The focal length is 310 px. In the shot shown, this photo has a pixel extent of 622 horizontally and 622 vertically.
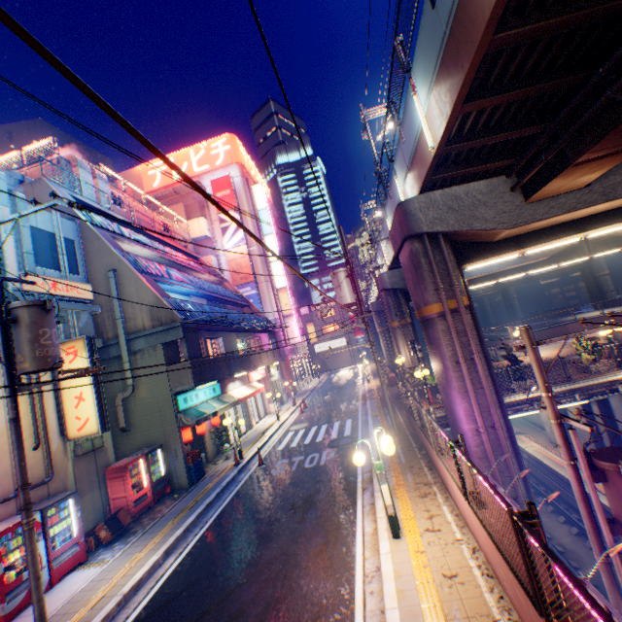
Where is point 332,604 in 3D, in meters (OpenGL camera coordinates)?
(0.42, -5.59, -5.93)

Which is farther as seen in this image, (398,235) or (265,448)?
(265,448)

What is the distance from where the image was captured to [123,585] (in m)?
7.80

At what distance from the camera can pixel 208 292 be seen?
2314 centimetres

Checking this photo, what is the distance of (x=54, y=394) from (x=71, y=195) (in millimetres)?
13054

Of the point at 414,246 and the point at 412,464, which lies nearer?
the point at 412,464

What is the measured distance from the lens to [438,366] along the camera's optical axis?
42.8 ft

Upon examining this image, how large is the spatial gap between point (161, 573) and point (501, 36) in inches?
567

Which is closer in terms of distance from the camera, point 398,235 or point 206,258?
point 398,235

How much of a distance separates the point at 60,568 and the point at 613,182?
840 inches

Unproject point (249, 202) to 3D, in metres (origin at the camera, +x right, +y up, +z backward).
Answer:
(-7.54, 13.24, -38.00)

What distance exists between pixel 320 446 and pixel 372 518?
24.1 feet

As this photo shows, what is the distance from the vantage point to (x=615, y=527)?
234 inches

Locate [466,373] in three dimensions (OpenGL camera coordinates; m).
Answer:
(5.71, -2.29, -11.38)

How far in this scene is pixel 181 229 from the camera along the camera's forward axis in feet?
106

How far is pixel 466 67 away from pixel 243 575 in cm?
1230

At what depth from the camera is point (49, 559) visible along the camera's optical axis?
861 centimetres

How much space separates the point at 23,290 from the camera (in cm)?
1044

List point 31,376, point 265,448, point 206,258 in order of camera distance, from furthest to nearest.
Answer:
point 206,258 → point 265,448 → point 31,376

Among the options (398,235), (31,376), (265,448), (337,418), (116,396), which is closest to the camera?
(31,376)

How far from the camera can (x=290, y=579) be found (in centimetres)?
686

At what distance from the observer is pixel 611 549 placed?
5285 mm

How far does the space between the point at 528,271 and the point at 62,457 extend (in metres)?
31.1
